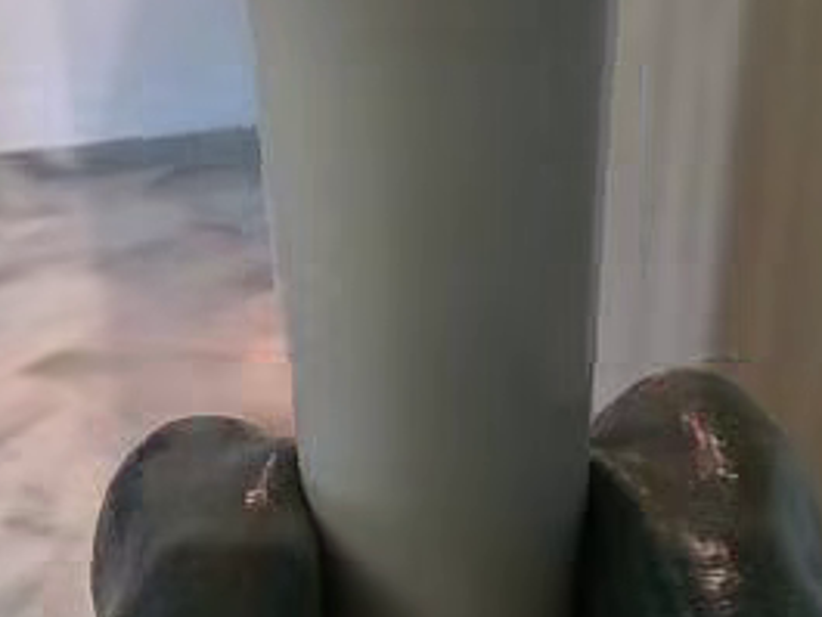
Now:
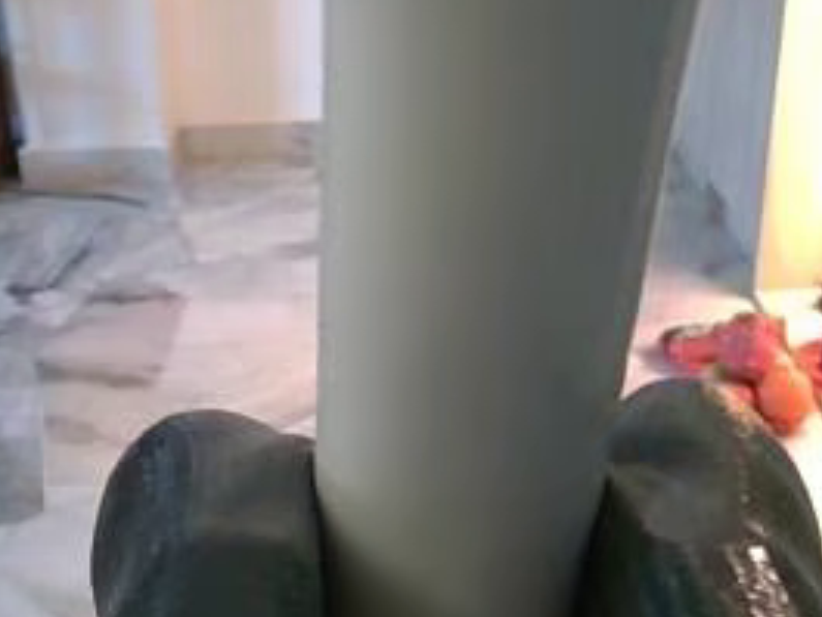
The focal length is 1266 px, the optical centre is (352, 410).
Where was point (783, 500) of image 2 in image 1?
on the gripper
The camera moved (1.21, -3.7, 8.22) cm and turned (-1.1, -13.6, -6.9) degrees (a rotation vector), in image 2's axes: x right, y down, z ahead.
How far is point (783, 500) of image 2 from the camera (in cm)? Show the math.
Match in image 1: it moves with the camera, so can't triangulate
Depth: about 8.9 cm
